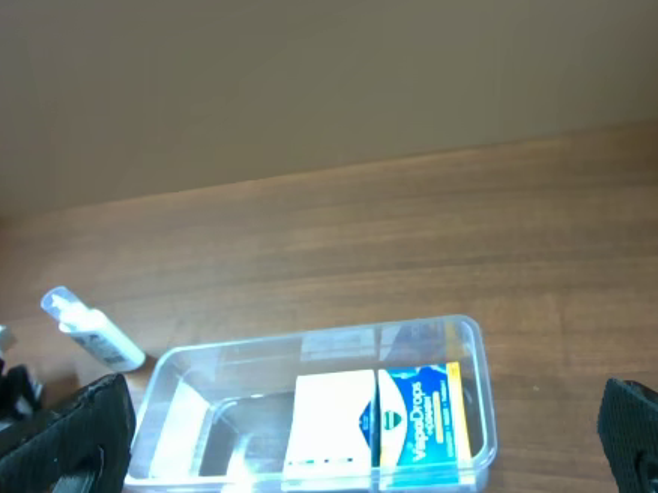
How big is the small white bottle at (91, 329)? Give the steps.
Actual size ≈ 13.6 cm
Edges: (47, 295), (138, 366)
Size in pixels = √((138 - 47)² + (366 - 295)²) = 115 px
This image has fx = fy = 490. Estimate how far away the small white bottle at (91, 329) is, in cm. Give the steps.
Depth = focal length × actual size / size in pixels = 490 × 13.6 / 115 = 57.9 cm
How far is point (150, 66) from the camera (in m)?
0.69
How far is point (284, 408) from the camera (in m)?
0.51
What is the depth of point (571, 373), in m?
0.47
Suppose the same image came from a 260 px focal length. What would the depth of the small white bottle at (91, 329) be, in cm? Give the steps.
Depth = focal length × actual size / size in pixels = 260 × 13.6 / 115 = 30.7 cm
